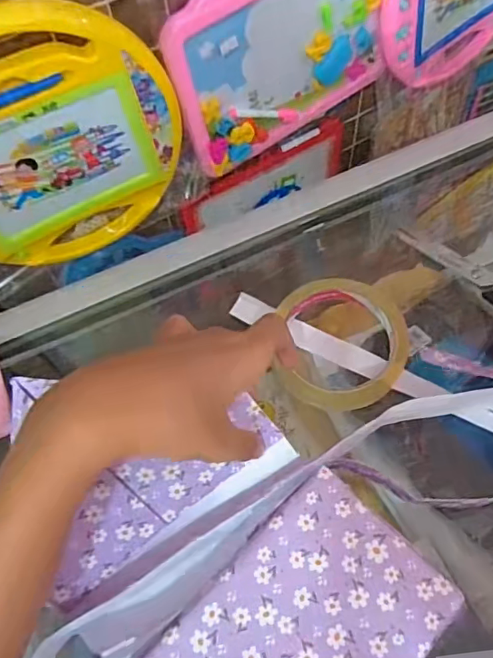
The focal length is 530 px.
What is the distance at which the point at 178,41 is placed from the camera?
554mm

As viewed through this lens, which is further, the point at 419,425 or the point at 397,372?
the point at 419,425

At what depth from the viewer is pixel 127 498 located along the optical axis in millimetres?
284

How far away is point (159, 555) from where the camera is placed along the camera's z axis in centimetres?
29.6

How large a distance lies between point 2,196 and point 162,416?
46.1cm

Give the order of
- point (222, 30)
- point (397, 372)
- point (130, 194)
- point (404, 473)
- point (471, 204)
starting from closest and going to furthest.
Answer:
point (397, 372) < point (404, 473) < point (471, 204) < point (222, 30) < point (130, 194)

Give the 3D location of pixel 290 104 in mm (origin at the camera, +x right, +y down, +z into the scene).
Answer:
(59, -290, 705)

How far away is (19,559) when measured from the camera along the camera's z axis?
0.192 meters

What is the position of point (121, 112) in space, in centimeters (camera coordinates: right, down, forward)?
(-12.6, -22.0, 56.7)

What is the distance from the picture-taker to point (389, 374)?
347 mm

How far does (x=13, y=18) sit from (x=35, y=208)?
7.32 inches

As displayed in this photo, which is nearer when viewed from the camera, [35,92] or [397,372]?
[397,372]

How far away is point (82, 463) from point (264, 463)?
0.424 ft

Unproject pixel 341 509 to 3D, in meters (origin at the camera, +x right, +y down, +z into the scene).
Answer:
(0.050, 0.097, 0.272)

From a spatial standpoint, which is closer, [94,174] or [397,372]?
[397,372]

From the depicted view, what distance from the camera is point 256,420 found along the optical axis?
294 millimetres

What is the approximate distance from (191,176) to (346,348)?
0.432 meters

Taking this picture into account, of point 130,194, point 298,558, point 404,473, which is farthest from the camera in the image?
point 130,194

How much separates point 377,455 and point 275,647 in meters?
0.260

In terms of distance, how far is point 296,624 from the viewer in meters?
0.248

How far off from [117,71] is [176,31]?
7.5cm

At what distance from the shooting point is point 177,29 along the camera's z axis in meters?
0.546

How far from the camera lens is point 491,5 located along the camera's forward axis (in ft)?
2.431
